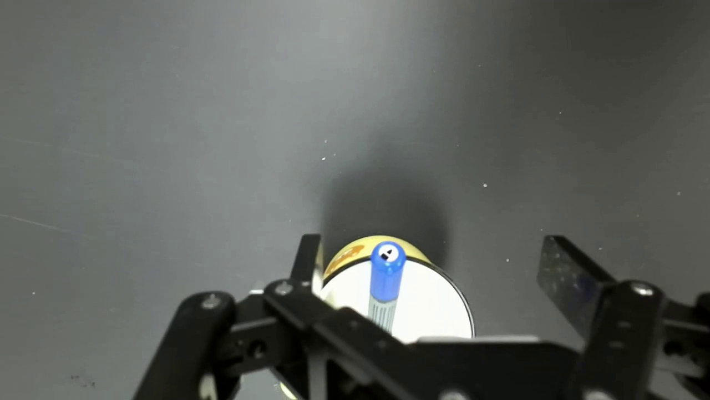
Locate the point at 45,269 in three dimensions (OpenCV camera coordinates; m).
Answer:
(-0.239, 0.051, 0.311)

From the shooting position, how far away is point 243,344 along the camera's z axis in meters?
0.111

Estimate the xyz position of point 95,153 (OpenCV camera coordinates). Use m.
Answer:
(-0.195, -0.036, 0.303)

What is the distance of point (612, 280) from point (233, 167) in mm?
253

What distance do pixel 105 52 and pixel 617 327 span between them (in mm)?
344

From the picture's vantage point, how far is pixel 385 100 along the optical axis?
301 millimetres

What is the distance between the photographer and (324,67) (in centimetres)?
29.8

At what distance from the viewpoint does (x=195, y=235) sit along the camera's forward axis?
0.310 metres

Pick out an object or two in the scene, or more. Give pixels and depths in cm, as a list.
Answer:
- blue cap [387,276]: 20.3 cm

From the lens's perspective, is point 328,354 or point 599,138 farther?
point 599,138

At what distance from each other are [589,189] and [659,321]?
9.48 inches

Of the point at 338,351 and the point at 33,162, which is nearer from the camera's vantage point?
the point at 338,351

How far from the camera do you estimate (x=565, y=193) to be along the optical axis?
309mm

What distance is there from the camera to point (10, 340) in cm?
31.7

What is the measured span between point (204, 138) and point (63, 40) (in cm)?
12.0

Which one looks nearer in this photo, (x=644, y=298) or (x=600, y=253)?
(x=644, y=298)

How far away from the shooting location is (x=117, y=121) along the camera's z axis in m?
0.301

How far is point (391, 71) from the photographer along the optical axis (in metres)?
0.299
